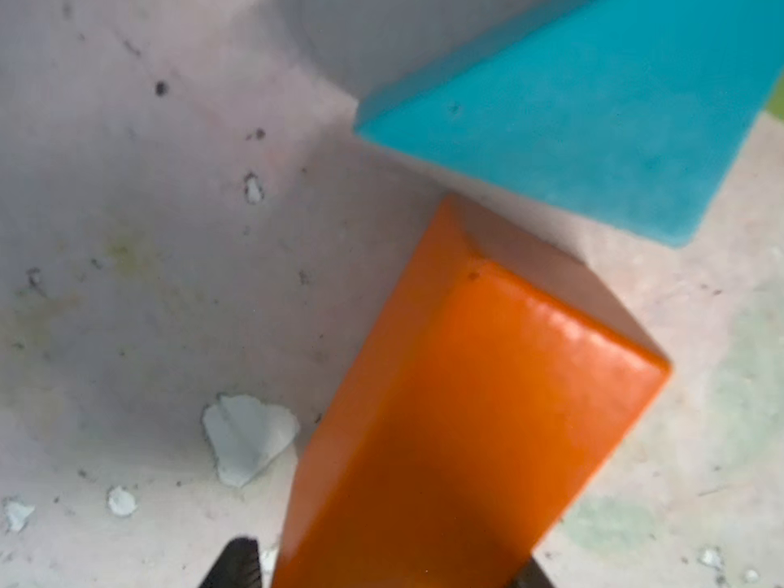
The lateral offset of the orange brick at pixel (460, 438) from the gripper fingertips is 10mm right.
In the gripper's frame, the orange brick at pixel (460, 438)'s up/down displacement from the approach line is 35mm up.
